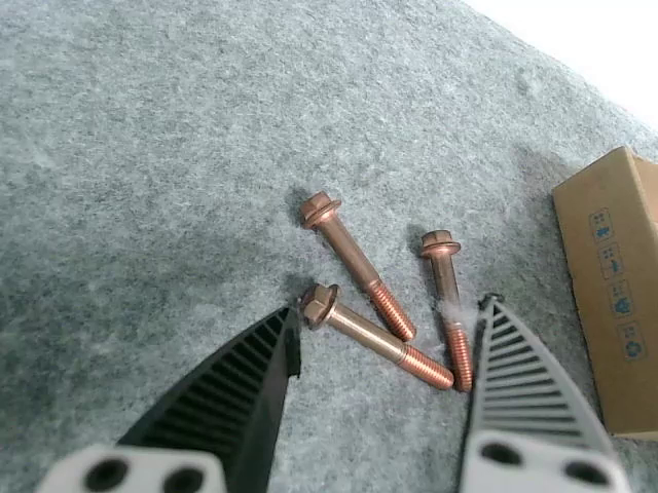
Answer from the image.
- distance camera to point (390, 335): 8.0 in
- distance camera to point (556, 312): 10.7 in
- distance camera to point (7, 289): 6.2 in
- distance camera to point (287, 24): 11.5 in
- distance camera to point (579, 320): 10.9 in
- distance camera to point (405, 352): 8.0 in
